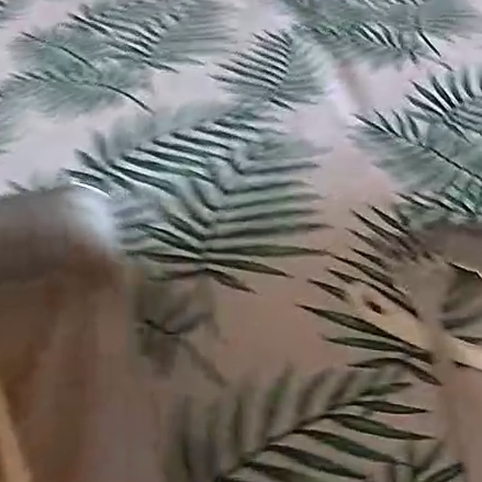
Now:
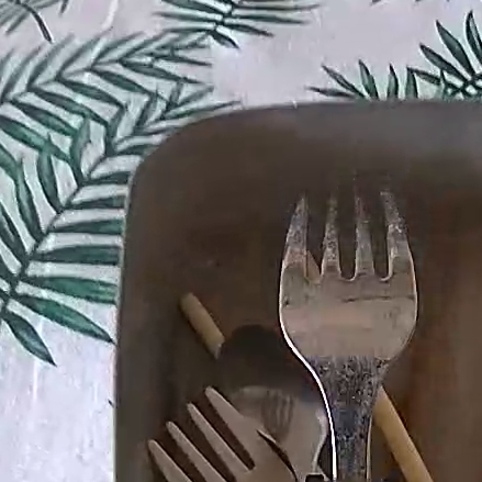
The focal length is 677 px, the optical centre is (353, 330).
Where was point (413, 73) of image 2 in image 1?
[66, 172]
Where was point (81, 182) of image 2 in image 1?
out of view
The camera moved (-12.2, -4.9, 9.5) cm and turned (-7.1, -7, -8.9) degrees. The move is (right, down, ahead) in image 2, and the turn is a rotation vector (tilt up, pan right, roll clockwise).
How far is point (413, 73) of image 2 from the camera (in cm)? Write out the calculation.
In image 1: (66, 172)
Lens distortion: too large to triangulate
Depth ~ 25.3 cm
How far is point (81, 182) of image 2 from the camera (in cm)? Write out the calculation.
In image 1: out of view, so can't triangulate
Depth ~ 21.4 cm
